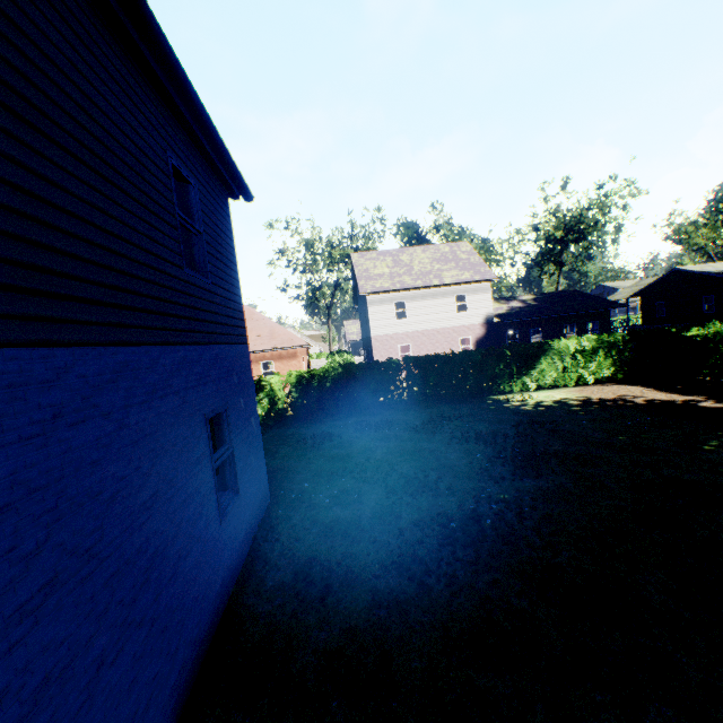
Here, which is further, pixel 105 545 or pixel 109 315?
pixel 109 315

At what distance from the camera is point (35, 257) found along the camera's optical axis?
2369 mm

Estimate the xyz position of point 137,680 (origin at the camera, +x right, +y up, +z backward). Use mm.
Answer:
(-1772, -2523, -2857)

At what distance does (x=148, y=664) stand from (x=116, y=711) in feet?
1.42

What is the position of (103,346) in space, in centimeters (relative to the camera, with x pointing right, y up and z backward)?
(-211, 12, -295)

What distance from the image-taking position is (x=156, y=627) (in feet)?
10.5

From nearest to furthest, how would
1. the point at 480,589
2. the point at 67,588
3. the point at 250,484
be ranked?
the point at 67,588
the point at 480,589
the point at 250,484

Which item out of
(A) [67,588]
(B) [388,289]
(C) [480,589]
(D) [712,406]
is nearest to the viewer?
(A) [67,588]

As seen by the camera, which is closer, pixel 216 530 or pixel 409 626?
pixel 409 626

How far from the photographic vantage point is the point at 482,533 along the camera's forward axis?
5699mm

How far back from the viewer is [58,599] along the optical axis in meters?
2.22

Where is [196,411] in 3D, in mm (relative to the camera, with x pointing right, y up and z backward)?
(-2123, -645, -4637)

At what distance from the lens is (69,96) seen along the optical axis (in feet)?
9.55

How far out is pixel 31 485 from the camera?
83.7 inches

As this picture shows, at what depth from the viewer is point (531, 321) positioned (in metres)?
29.9

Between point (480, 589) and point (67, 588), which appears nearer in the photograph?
point (67, 588)

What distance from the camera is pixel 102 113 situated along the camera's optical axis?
11.0ft

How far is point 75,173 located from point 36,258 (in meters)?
0.95

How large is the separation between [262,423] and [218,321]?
1169cm

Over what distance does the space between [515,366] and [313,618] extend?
47.3 feet

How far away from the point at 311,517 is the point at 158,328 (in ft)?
15.6

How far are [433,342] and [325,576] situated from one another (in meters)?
25.4

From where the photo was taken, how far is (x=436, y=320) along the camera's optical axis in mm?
29312
